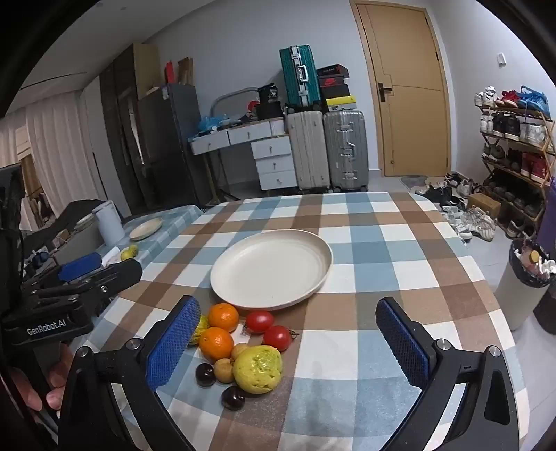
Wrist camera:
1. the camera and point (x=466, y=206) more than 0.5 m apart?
Yes.
